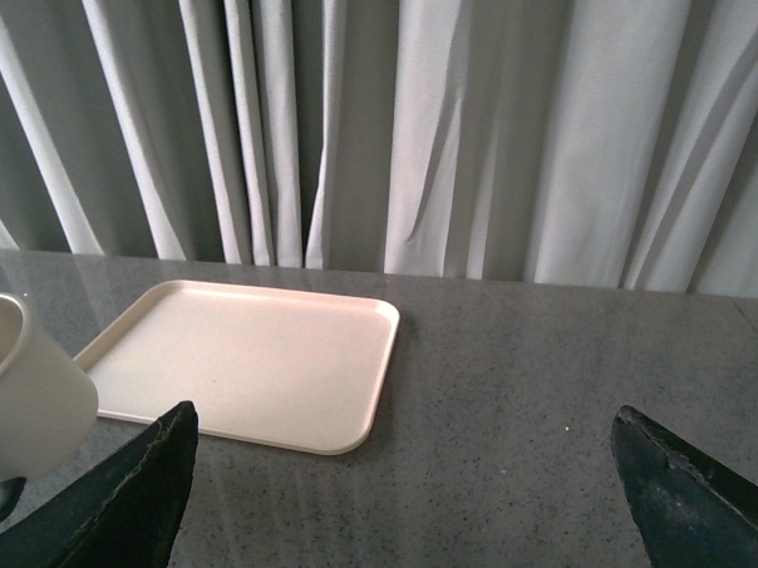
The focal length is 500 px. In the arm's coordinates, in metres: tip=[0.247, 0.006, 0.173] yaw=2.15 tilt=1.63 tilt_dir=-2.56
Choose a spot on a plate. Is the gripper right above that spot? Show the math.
Plate: pixel (250, 364)
Going straight down, the gripper lands: below the image
Error right in the image ≈ -0.127 m
Error up in the image ≈ 0.337 m
Image right, in the arm's axes = (cos(yaw), sin(yaw)) = (cos(2.15), sin(2.15)) = (-0.547, 0.837)
Image up, in the arm's axes = (-sin(yaw), cos(yaw)) = (-0.837, -0.547)
Move = error right × image right + error up × image up = -0.127 × (-0.547, 0.837) + 0.337 × (-0.837, -0.547) = (-0.213, -0.291) m
Target = tip + move = (0.247, 0.006) + (-0.213, -0.291) = (0.034, -0.285) m
Distance to move = √((-0.213)² + (-0.291)²) = 0.361 m
Lined up (within 0.02 m)? 0.361 ≥ 0.02, so no
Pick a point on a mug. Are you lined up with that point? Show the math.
Mug: pixel (19, 389)
Going straight down, the gripper lands: below the image
Error right in the image ≈ -0.173 m
Error up in the image ≈ 0.111 m
Image right, in the arm's axes = (cos(yaw), sin(yaw)) = (cos(2.15), sin(2.15)) = (-0.547, 0.837)
Image up, in the arm's axes = (-sin(yaw), cos(yaw)) = (-0.837, -0.547)
Move = error right × image right + error up × image up = -0.173 × (-0.547, 0.837) + 0.111 × (-0.837, -0.547) = (0.002, -0.206) m
Target = tip + move = (0.247, 0.006) + (0.002, -0.206) = (0.249, -0.200) m
Distance to move = √(0.002² + (-0.206)²) = 0.206 m
Lined up (within 0.02 m)? 0.206 ≥ 0.02, so no
